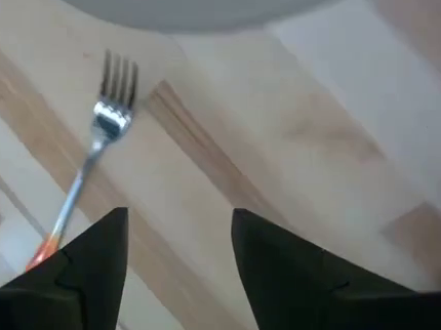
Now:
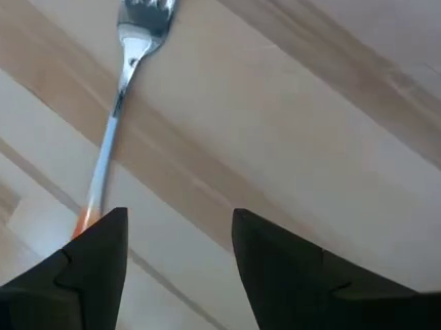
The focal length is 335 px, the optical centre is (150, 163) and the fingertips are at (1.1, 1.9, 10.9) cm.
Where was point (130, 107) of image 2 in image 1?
[92, 174]
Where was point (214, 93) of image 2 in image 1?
[145, 175]
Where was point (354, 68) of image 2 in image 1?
[228, 176]
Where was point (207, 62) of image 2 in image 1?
[143, 155]
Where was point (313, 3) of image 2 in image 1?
[207, 134]
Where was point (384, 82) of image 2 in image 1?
[243, 190]
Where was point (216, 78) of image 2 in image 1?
[147, 166]
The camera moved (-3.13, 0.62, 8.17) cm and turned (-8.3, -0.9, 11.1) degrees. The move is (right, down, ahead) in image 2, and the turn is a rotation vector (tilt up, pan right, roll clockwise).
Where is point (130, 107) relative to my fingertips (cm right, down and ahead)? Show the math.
Same point in image 1: (92, 174)
Lens distortion: small
Without the rotation = (92, 174) rotated by (8.3, 0.9, -11.1) degrees = (96, 136)
Parallax in x = 96 − 130 = -34 px
Pixels from centre = 96 − 150 = -54 px
Depth = (focal length × move right − pixels from centre × move ahead) ÷ parallax = (335 × (-3.13) − (-54) × 8.17) ÷ (-34) = (-1048.55 − (-441.18)) ÷ (-34) = -607.37 ÷ (-34) = 17.9 cm
Right of the camera = (x − centre x) × depth ÷ focal length = (130 − 150) × 17.9 ÷ 335 = -1.1 cm
Down from the camera = (y − centre y) × depth ÷ focal length = (107 − 163) × 17.9 ÷ 335 = -3.0 cm
Offset = (right, down, depth) − fingertips = (-1.1, -3.0, 17.9) − (1.1, 1.9, 10.9) = (-2.2, -4.9, 7.0) cm
If I closed now, would that point be between the fingertips? no
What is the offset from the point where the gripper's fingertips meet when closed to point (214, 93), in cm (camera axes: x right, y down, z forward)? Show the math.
Same point in image 1: (145, 175)
Lens distortion: small
Without the rotation = (145, 175) rotated by (8.3, 0.9, -11.1) degrees = (148, 127)
Parallax in x = 148 − 214 = -66 px
Pixels from centre = 148 − 150 = -2 px
Depth = (focal length × move right − pixels from centre × move ahead) ÷ parallax = (335 × (-3.13) − (-2) × 8.17) ÷ (-66) = (-1048.55 − (-16.34)) ÷ (-66) = -1032.21 ÷ (-66) = 15.6 cm
Right of the camera = (x − centre x) × depth ÷ focal length = (214 − 150) × 15.6 ÷ 335 = 3.0 cm
Down from the camera = (y − centre y) × depth ÷ focal length = (93 − 163) × 15.6 ÷ 335 = -3.3 cm
Offset = (right, down, depth) − fingertips = (3.0, -3.3, 15.6) − (1.1, 1.9, 10.9) = (1.9, -5.2, 4.7) cm
If I closed now, would that point be between the fingertips? no
